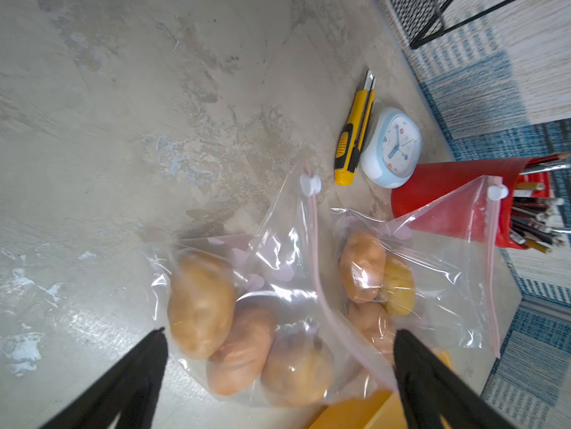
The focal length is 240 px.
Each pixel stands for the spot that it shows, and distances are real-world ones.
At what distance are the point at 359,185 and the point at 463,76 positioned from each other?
24.0cm

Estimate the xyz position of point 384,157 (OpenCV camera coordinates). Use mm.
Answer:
(144, -79, 352)

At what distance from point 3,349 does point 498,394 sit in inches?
38.35

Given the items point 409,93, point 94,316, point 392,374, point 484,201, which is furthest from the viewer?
point 409,93

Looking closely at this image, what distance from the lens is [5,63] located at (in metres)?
0.184

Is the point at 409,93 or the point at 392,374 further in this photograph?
the point at 409,93

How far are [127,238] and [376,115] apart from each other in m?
0.353

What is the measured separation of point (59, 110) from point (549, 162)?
50.2 cm

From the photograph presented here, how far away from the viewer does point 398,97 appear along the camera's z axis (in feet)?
1.298

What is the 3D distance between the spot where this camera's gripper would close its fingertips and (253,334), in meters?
0.173

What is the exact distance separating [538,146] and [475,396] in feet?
1.685

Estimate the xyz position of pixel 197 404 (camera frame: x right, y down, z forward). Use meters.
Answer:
(-0.105, 0.211, 0.287)

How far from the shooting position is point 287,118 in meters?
0.305

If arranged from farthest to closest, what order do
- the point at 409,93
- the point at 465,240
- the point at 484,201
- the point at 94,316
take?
the point at 409,93, the point at 465,240, the point at 484,201, the point at 94,316

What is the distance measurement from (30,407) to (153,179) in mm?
221

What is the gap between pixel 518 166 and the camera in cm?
27.9

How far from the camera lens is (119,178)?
227 millimetres

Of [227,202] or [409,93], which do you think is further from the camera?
[409,93]

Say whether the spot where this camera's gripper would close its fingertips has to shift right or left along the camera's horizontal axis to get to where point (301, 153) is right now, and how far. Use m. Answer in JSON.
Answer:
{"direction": "right", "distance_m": 0.023}

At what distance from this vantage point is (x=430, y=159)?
0.451 m

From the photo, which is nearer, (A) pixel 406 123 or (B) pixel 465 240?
(B) pixel 465 240

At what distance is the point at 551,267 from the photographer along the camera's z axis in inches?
22.53

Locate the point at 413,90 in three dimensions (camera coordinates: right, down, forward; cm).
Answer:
(22.0, -19.9, 41.2)

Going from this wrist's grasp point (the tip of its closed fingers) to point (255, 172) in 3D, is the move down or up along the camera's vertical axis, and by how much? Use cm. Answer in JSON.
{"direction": "up", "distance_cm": 9.7}

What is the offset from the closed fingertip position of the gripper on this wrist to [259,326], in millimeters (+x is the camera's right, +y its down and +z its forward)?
(-26, 65, 164)

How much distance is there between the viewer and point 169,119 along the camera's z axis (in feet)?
0.796

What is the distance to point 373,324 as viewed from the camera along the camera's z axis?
1.086 ft
